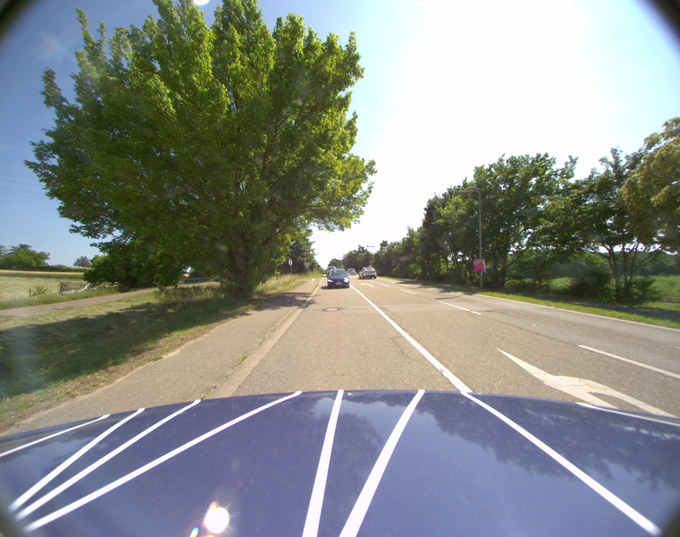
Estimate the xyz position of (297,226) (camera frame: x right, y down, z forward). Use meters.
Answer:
(-3.48, -3.51, 18.87)

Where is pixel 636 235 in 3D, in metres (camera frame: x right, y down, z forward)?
(12.17, -1.45, 9.84)

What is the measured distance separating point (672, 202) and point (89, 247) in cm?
2344

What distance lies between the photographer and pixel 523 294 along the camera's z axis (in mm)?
16500

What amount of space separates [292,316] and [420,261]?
31.4m

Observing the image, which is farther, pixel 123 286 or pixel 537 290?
pixel 123 286

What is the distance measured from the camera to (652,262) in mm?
11777

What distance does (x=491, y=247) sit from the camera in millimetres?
19919

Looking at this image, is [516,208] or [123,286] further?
[123,286]

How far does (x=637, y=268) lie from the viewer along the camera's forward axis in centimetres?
1218

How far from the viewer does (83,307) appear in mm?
18034

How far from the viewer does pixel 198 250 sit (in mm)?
8816

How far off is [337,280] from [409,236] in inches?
1246

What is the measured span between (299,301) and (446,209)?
17.5m

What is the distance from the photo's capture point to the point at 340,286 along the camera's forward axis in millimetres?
18657

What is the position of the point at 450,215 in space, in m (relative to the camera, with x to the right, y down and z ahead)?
(9.15, -4.65, 20.08)

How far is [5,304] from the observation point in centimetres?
1923

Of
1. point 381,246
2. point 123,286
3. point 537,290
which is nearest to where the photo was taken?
point 537,290

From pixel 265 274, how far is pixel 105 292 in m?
20.1

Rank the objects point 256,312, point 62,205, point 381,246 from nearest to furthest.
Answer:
1. point 256,312
2. point 62,205
3. point 381,246

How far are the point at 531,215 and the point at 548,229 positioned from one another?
406cm

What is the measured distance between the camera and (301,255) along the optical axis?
170 feet

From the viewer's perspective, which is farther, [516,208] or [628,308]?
[516,208]
